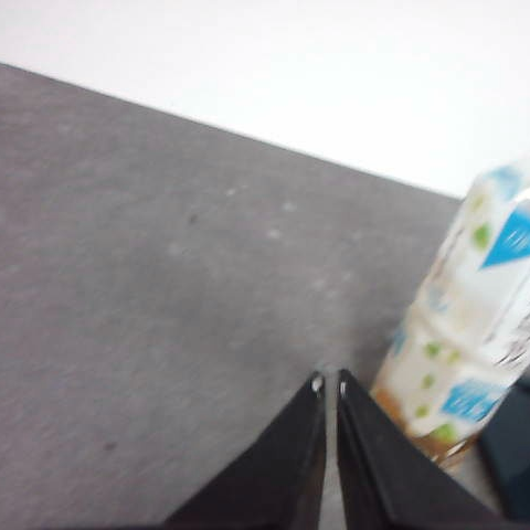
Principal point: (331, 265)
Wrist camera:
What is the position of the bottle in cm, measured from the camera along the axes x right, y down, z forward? (7.8, -1.4, 20.1)
